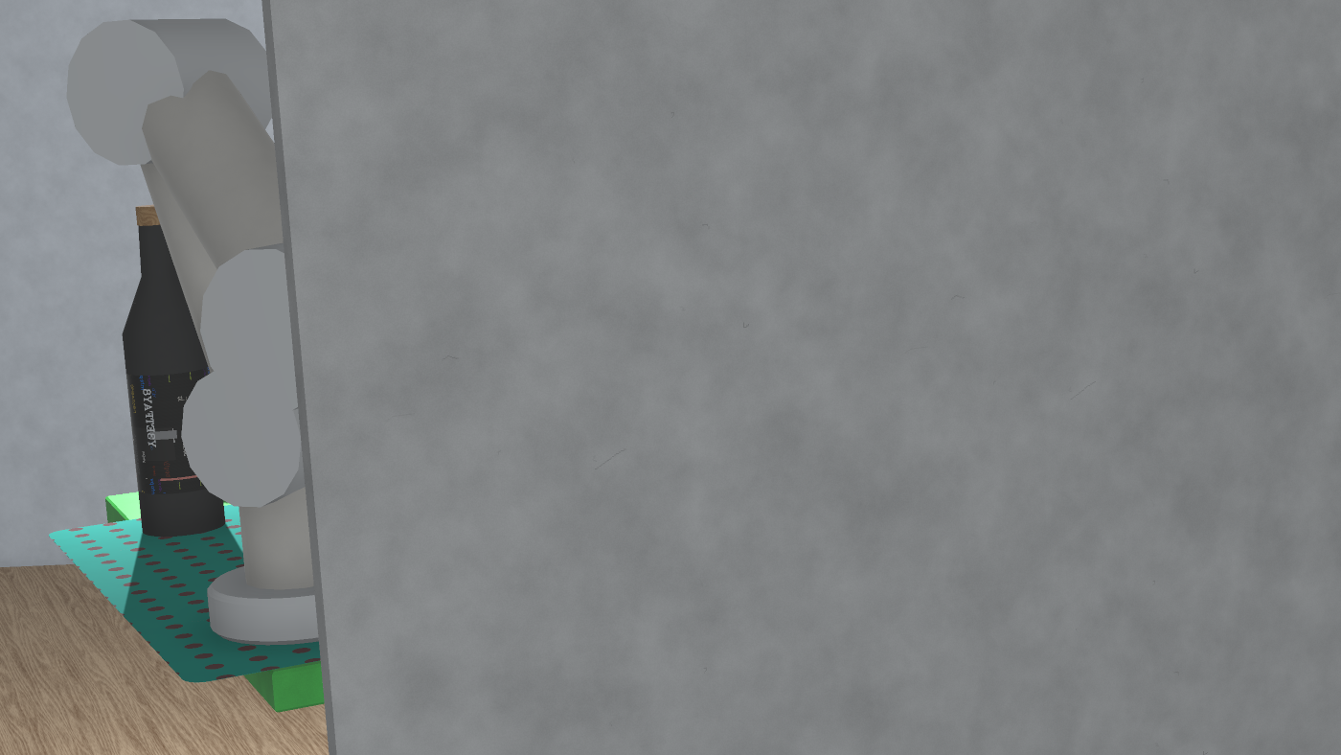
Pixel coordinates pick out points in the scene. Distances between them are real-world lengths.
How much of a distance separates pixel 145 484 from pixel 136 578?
0.559 feet

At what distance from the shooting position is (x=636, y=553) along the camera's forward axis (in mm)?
1284

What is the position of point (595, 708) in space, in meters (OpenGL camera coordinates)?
(-0.048, -0.210, -1.285)

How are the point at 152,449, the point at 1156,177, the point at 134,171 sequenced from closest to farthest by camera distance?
the point at 1156,177 < the point at 152,449 < the point at 134,171

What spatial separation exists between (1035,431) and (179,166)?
0.622m

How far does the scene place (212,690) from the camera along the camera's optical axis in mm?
3638

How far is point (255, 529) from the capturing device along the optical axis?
4.919 ft

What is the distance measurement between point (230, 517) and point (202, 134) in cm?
60.3

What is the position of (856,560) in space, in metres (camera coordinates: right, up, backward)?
(0.124, -0.122, -1.352)

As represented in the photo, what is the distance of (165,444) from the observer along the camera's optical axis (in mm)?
1846

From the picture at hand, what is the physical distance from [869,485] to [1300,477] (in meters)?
0.368

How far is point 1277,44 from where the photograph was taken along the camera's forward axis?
1.447m

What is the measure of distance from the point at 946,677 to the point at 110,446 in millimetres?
3550

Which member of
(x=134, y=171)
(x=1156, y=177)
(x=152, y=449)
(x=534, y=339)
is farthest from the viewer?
(x=134, y=171)

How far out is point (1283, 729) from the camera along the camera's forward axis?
1.525m

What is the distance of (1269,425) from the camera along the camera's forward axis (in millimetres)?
1485

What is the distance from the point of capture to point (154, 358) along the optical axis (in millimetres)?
1834

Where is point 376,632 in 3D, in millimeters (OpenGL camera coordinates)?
(-177, -154, -1219)

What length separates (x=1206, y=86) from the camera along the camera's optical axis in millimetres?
1425

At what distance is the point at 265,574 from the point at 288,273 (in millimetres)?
387

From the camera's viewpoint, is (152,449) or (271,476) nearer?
(271,476)

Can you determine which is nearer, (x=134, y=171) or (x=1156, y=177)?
(x=1156, y=177)
